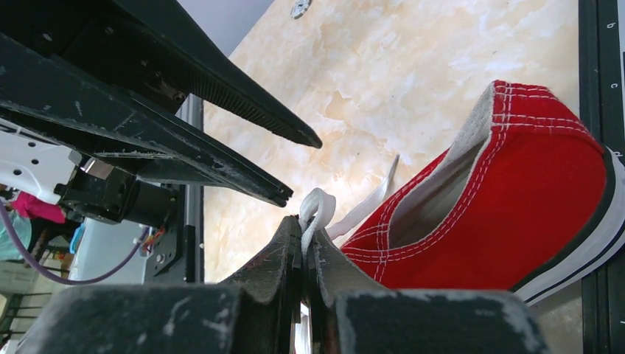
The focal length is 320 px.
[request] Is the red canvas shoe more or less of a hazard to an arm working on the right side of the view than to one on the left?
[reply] more
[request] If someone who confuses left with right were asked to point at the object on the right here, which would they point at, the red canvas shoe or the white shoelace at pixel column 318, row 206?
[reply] the white shoelace
